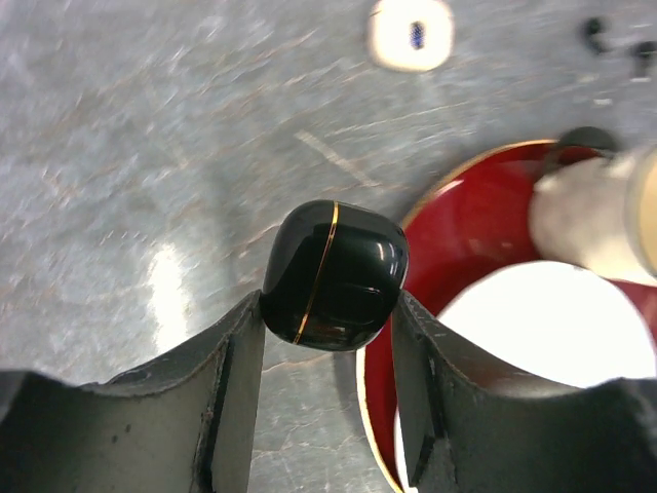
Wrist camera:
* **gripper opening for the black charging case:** 0.043 m
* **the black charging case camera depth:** 0.124 m
